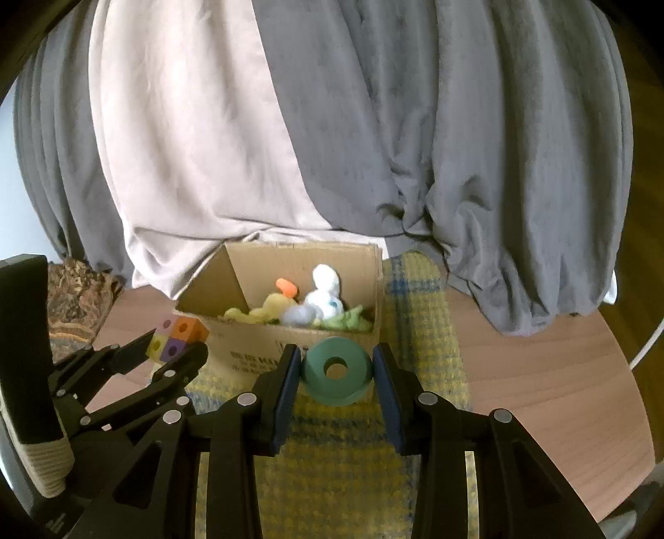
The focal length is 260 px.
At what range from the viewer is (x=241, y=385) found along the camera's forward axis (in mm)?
338

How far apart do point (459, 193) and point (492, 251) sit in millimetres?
150

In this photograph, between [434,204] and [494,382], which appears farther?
[434,204]

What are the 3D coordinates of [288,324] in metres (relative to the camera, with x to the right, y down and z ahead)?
(-0.056, 0.049, 0.308)

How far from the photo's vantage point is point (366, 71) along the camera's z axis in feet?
0.940

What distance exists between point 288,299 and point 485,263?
0.353 meters

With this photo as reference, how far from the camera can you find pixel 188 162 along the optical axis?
40.2 cm

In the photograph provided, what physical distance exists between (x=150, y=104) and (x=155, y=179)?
153 mm

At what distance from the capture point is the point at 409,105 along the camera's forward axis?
1.166 feet

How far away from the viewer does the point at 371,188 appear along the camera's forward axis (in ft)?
1.345

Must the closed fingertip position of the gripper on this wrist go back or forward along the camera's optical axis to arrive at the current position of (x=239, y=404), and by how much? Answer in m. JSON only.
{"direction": "back", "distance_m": 0.056}

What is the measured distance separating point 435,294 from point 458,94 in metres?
0.345

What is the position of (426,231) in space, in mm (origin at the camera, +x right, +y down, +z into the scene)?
(189, -109, 492)

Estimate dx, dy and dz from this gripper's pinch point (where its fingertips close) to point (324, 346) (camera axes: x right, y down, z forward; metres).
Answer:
(-0.006, -0.007, -0.009)

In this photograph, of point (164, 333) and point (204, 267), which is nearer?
point (164, 333)

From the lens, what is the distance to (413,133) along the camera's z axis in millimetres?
379

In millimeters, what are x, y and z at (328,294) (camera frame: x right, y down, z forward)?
(-7, 13, 340)

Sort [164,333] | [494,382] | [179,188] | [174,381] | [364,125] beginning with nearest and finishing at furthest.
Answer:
[174,381] < [164,333] < [494,382] < [364,125] < [179,188]

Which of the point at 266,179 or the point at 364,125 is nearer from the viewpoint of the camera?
the point at 364,125

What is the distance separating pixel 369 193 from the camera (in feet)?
1.371

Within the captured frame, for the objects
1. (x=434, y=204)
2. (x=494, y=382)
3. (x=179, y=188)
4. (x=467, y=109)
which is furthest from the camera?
(x=179, y=188)

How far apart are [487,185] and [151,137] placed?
2.009 ft

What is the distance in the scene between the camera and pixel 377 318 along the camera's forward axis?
0.744 ft

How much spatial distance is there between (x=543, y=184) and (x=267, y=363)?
44.3cm

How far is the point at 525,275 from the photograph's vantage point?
0.354m

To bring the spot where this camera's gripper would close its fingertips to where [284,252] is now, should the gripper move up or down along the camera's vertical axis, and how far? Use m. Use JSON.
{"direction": "up", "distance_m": 0.081}

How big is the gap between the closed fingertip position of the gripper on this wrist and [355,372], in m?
0.019
